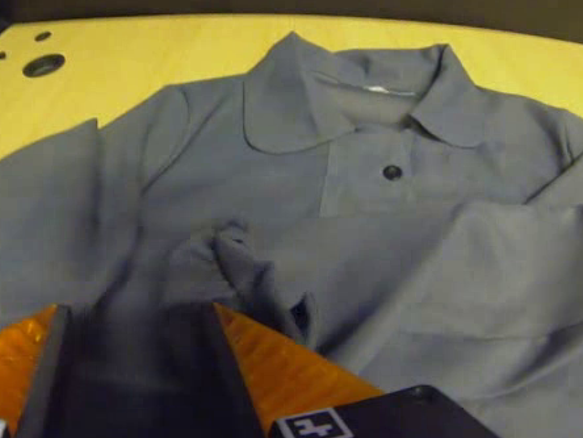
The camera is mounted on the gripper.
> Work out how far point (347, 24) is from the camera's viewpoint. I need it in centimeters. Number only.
46.4
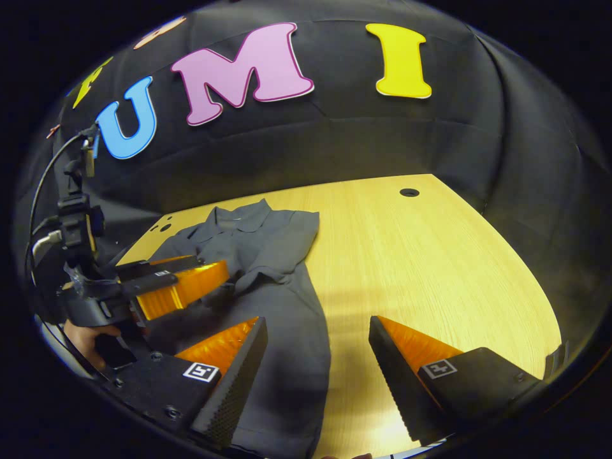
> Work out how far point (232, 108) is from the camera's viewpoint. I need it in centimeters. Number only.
42.8
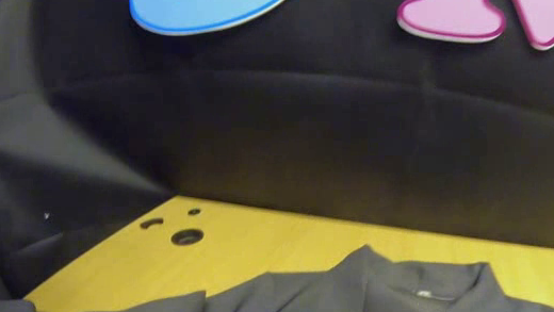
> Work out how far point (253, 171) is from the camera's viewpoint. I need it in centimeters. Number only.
55.3
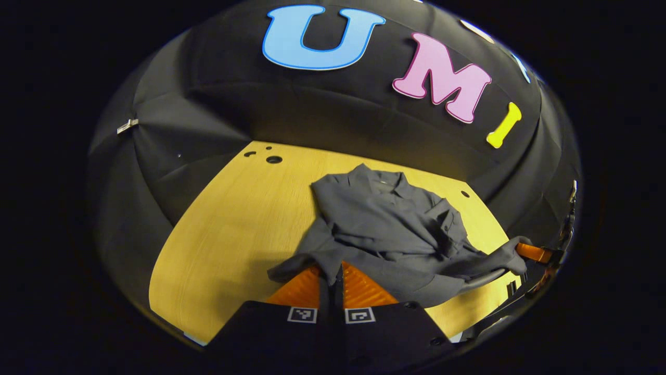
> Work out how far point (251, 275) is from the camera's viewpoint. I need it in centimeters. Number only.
21.6
